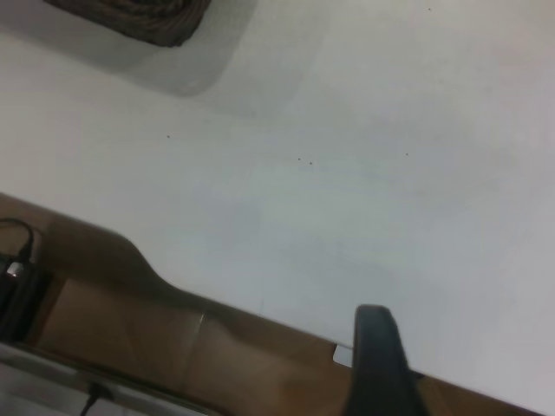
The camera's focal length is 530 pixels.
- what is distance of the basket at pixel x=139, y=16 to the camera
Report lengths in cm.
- 34.5 cm
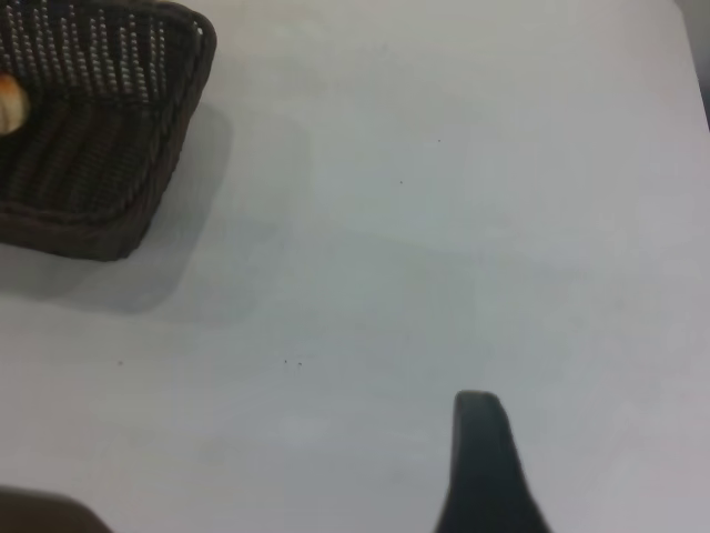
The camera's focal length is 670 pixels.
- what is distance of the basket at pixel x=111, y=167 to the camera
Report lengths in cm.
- 50.6 cm
